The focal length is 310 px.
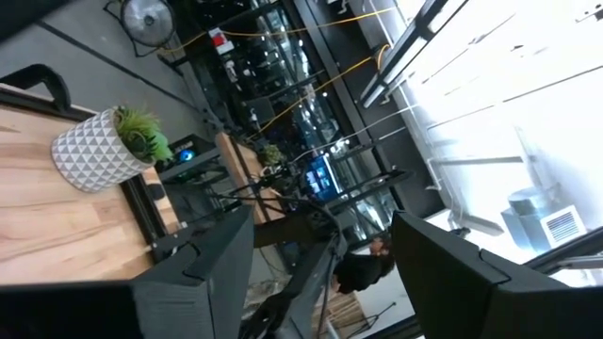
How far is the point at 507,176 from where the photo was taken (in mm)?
3284

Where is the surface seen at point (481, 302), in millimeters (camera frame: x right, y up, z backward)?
(36, -26, -61)

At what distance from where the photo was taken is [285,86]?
486.7 cm

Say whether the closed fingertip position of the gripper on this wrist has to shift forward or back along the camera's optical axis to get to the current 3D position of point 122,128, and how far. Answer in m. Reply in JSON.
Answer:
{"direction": "forward", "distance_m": 0.451}

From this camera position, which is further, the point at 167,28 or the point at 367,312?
the point at 367,312

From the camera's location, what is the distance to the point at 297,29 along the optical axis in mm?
4899

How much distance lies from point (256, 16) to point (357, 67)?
180.6 centimetres

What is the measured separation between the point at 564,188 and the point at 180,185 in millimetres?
3302

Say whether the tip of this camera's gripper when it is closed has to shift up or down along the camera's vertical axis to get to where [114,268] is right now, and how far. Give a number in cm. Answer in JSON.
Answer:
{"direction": "down", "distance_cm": 16.2}

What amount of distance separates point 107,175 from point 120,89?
2898mm

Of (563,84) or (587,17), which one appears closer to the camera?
(587,17)

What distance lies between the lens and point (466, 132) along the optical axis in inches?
146.18

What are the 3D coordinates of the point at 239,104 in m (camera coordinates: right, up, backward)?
(-1.003, 1.076, -4.791)

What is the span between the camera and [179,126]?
4.076 metres

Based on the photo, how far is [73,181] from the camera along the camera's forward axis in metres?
0.557

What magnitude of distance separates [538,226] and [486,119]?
1.245 meters

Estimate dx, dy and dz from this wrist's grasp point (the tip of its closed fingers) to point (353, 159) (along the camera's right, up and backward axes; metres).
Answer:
(0.813, 0.231, -4.903)

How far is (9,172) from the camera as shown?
1.488 feet

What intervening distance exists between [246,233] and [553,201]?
10.928 feet

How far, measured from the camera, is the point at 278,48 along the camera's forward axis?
4848 mm

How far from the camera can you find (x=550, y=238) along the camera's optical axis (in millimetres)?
2421

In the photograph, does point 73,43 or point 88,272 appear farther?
point 73,43

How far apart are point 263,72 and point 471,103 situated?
3009 millimetres

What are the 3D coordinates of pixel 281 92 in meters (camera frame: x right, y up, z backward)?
(-0.356, 1.271, -4.862)

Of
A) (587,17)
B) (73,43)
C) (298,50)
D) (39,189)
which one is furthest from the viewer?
(298,50)

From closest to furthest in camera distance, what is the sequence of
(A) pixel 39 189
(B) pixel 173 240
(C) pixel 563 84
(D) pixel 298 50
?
(A) pixel 39 189 → (B) pixel 173 240 → (C) pixel 563 84 → (D) pixel 298 50

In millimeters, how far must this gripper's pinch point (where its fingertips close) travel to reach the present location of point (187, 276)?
59
